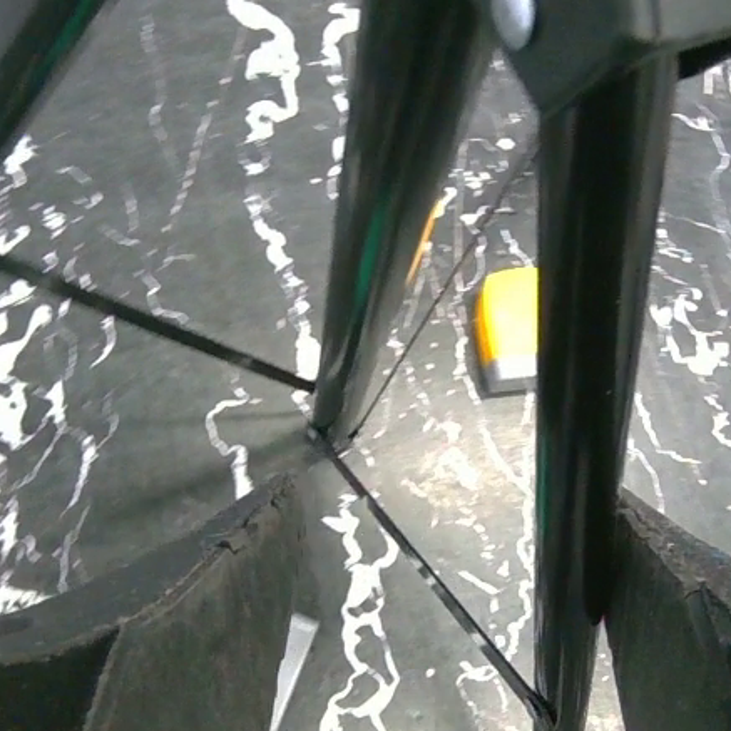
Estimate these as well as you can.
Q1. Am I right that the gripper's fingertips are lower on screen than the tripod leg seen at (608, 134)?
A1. Yes.

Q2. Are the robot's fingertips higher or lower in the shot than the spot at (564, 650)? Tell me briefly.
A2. In the shot, the robot's fingertips appear higher than the spot at (564, 650).

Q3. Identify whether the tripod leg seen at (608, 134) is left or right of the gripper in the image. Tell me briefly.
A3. Pretty sure it's right.

